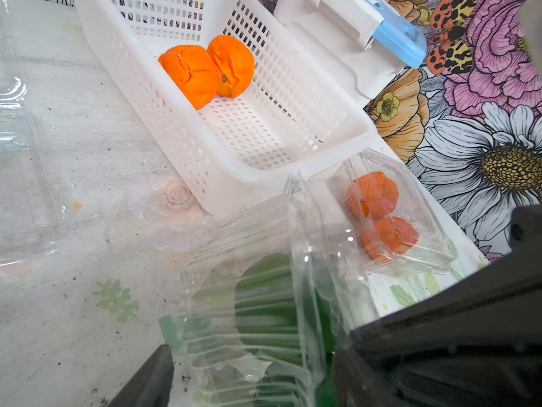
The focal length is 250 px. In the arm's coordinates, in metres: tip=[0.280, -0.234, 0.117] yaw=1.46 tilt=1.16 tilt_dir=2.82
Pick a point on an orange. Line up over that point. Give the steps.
Orange: pixel (186, 61)
Spot straight below the gripper: (189, 385)
Error right in the image ≈ -0.061 m
Error up in the image ≈ 0.279 m
Image right, in the arm's axes = (cos(yaw), sin(yaw)) = (cos(1.46), sin(1.46)) = (0.111, 0.994)
Image up, in the arm's axes = (-sin(yaw), cos(yaw)) = (-0.994, 0.111)
Move = error right × image right + error up × image up = -0.061 × (0.111, 0.994) + 0.279 × (-0.994, 0.111) = (-0.284, -0.030) m
Target = tip + move = (0.280, -0.234) + (-0.284, -0.030) = (-0.004, -0.264) m
Length of the move = √((-0.284)² + (-0.030)²) = 0.286 m
Lined up before moving (within 0.02 m)? 0.286 ≥ 0.02, so no
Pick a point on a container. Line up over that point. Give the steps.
Container: pixel (293, 126)
Spot straight below the gripper: (189, 385)
Error right in the image ≈ 0.108 m
Error up in the image ≈ 0.325 m
Image right, in the arm's axes = (cos(yaw), sin(yaw)) = (cos(1.46), sin(1.46)) = (0.111, 0.994)
Image up, in the arm's axes = (-sin(yaw), cos(yaw)) = (-0.994, 0.111)
Move = error right × image right + error up × image up = 0.108 × (0.111, 0.994) + 0.325 × (-0.994, 0.111) = (-0.311, 0.143) m
Target = tip + move = (0.280, -0.234) + (-0.311, 0.143) = (-0.031, -0.091) m
Length of the move = √((-0.311)² + 0.143²) = 0.342 m
Lined up before moving (within 0.02 m)? 0.342 ≥ 0.02, so no
